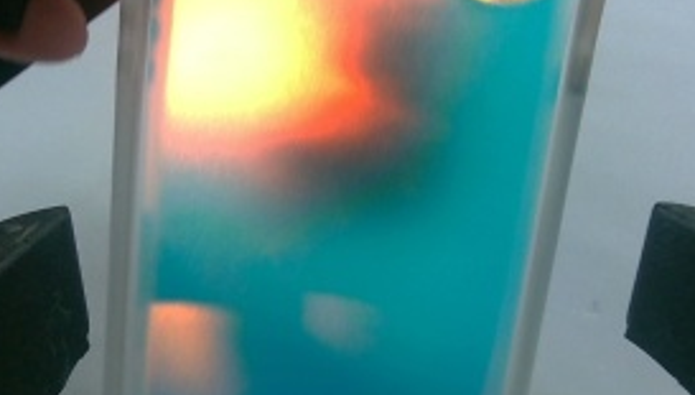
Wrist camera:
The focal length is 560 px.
The estimated depth of the surface at (612, 8) from the camera is 27.5 cm.
The estimated depth of the surface at (640, 161) from the camera is 21.3 cm.
The estimated depth of the surface at (581, 149) from the camera is 22.4 cm.
